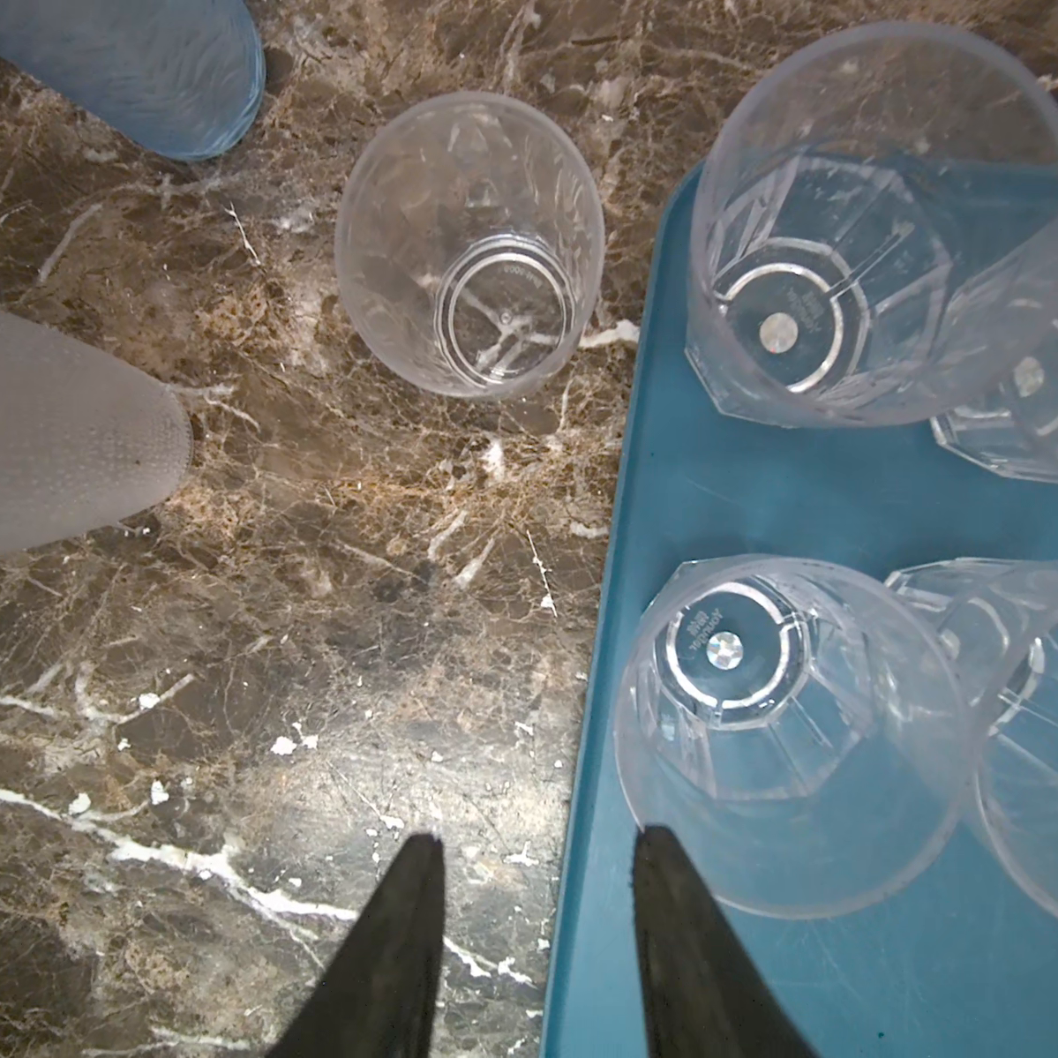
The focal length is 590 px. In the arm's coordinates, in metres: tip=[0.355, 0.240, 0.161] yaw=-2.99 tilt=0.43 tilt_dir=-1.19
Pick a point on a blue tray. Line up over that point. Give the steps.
Blue tray: at (943, 975)
Going straight down, the gripper lands at: (578, 640)
Gap right in the picture ≈ 0.146 m
Gap up in the picture ≈ -0.121 m
Picture right, in the arm's axes = (cos(yaw), sin(yaw)) = (cos(-2.99), sin(-2.99)) = (-0.989, -0.151)
Picture up, in the arm's axes = (-sin(yaw), cos(yaw)) = (0.151, -0.989)
Move = gap right × picture right + gap up × picture up = 0.146 × (-0.989, -0.151) + (-0.121) × (0.151, -0.989) = (-0.163, 0.098) m
Goal = tip + move = (0.355, 0.240) + (-0.163, 0.098) = (0.192, 0.338) m
Distance to move = √((-0.163)² + 0.098²) = 0.190 m
Lined up before moving (within 0.02 m)? 0.190 ≥ 0.02, so no
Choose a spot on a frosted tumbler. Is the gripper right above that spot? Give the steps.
Frosted tumbler: at (32, 438)
Going straight down, the gripper lands at: (578, 640)
Gap right in the picture ≈ -0.148 m
Gap up in the picture ≈ 0.069 m
Picture right, in the arm's axes = (cos(yaw), sin(yaw)) = (cos(-2.99), sin(-2.99)) = (-0.989, -0.151)
Picture up, in the arm's axes = (-sin(yaw), cos(yaw)) = (0.151, -0.989)
Move = gap right × picture right + gap up × picture up = -0.148 × (-0.989, -0.151) + 0.069 × (0.151, -0.989) = (0.157, -0.046) m
Goal = tip + move = (0.355, 0.240) + (0.157, -0.046) = (0.512, 0.194) m
Distance to move = √(0.157² + (-0.046)²) = 0.164 m
Lined up (within 0.02 m)? 0.164 ≥ 0.02, so no
